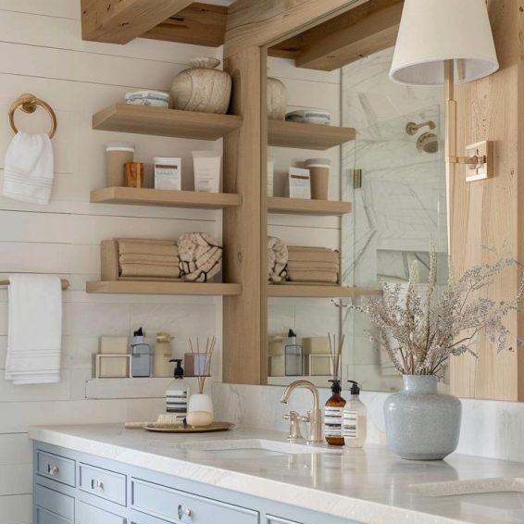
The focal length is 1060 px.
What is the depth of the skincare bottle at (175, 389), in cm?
377.0
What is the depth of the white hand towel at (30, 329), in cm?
373.6
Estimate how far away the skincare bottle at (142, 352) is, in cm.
395.9
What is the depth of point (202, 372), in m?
3.740
